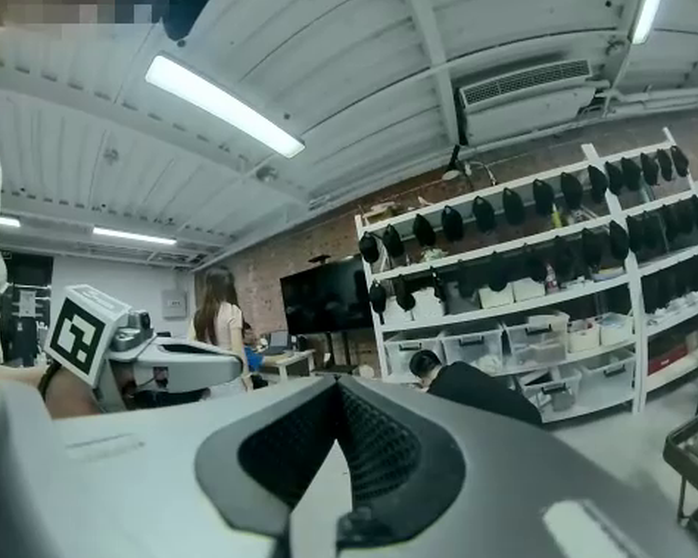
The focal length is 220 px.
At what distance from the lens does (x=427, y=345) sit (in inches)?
60.21

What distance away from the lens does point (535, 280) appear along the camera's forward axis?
1221 mm

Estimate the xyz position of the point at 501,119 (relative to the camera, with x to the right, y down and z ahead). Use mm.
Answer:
(1348, -1361, 1465)

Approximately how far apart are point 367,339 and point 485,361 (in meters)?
1.38

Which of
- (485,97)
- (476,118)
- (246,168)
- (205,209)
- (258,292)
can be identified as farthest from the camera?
(258,292)

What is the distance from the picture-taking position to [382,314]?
179.3 cm

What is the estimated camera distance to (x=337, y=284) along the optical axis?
2.20m

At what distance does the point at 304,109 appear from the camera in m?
1.56

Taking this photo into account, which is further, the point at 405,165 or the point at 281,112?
the point at 405,165

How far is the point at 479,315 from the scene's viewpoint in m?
1.42

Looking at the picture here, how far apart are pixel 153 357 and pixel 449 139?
276.3 centimetres

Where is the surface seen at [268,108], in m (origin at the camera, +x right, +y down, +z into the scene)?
(-0.648, -1.397, 1.468)

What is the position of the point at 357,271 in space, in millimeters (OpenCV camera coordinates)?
(77, -69, 2089)

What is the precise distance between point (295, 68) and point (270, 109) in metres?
0.43

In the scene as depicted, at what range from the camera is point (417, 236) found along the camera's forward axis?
158.7 centimetres

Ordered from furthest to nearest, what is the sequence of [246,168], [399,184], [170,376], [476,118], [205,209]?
[205,209]
[399,184]
[246,168]
[476,118]
[170,376]

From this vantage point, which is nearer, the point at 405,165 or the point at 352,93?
the point at 352,93

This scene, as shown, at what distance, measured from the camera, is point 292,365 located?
2953 mm

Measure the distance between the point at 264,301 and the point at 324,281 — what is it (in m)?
1.63

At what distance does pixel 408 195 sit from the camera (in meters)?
2.34

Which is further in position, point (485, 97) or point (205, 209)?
point (205, 209)

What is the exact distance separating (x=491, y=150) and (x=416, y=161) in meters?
0.80

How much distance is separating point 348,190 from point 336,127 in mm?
815
